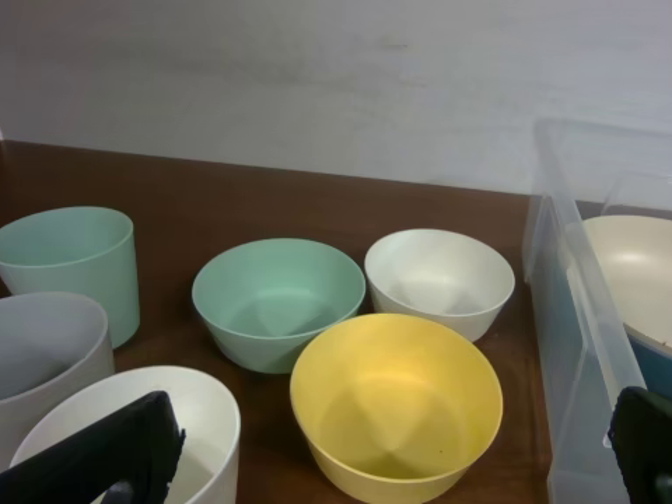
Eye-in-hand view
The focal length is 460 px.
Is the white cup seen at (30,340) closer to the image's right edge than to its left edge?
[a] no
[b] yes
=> a
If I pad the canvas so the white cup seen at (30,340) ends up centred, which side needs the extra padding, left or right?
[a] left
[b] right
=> a
